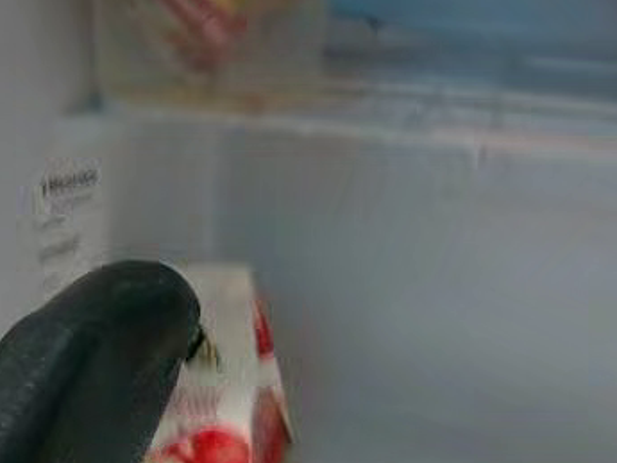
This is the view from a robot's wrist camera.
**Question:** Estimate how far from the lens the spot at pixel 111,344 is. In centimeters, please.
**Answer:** approx. 7.9 cm

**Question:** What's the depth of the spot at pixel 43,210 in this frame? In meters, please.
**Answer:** approx. 0.288 m

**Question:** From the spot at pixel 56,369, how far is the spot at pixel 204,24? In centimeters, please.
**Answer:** approx. 21.7 cm

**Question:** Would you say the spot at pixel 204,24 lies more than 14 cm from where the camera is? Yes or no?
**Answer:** yes

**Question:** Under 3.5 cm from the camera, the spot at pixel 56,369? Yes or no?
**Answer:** no

